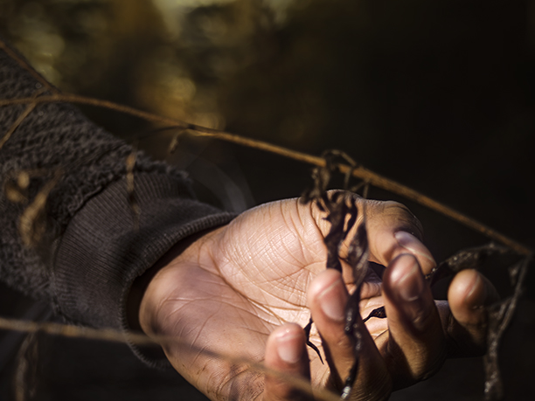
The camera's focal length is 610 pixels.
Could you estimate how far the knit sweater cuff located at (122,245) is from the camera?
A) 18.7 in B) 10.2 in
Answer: B)
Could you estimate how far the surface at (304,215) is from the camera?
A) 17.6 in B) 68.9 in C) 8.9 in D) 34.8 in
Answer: C)
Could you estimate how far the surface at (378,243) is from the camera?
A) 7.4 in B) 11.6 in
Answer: A)
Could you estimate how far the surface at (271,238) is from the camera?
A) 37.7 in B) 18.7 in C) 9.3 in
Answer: C)
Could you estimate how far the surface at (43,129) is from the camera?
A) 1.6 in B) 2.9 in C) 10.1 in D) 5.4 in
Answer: C)
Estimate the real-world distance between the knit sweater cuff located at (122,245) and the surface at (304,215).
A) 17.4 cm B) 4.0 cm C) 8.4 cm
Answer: C)
